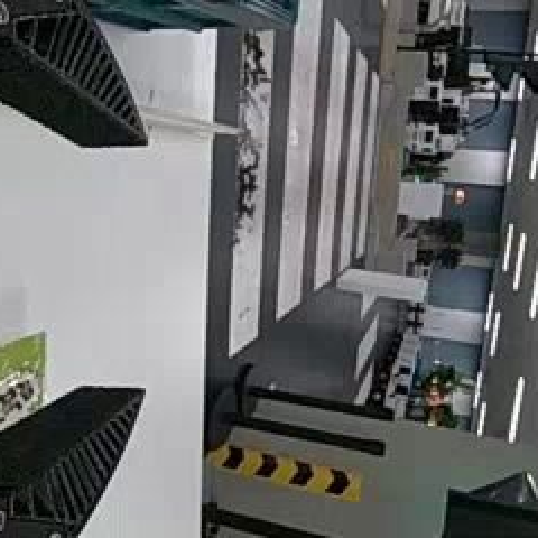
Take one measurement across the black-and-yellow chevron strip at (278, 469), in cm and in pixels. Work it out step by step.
Physical size ~ 77.8 cm
Endpoints: (214, 453), (359, 490)
Size in the image = sqrt((359 - 214)**2 + (490 - 453)**2) = 150 px
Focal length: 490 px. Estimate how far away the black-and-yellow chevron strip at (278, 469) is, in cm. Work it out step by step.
Depth = focal length * physical size / size in the image = 490 * 77.8 / 150 = 254.1 cm
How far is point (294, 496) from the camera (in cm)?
236.9
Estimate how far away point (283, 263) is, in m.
3.314
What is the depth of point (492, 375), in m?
11.461
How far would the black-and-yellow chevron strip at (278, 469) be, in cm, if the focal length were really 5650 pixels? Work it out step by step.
Depth = focal length * physical size / size in the image = 5650 * 77.8 / 150 = 2930.5 cm
